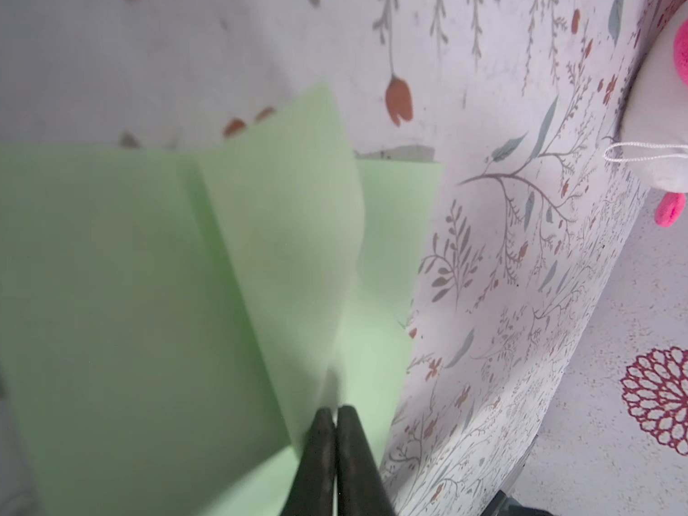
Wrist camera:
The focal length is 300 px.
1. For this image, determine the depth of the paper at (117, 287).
0.049 m
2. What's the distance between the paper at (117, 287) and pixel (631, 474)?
0.878 m
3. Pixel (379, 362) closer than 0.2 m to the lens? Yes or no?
yes
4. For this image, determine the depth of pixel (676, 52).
0.167 m
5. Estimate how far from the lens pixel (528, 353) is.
0.300 m
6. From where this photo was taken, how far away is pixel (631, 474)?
0.592 m
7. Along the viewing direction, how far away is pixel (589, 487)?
0.634 m
